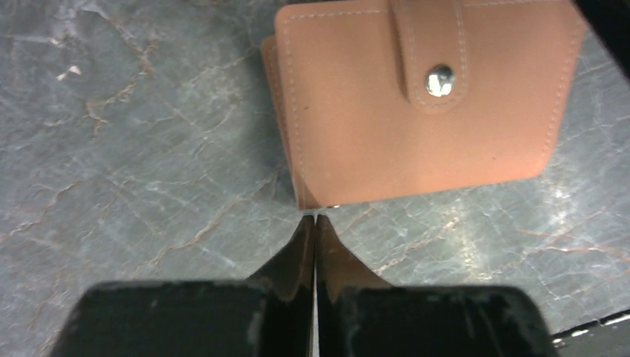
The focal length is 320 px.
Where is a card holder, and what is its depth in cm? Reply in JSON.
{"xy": [420, 85], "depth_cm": 10.6}
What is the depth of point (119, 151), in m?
0.133
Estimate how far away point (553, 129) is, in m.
0.125
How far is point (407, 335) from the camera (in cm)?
3.0
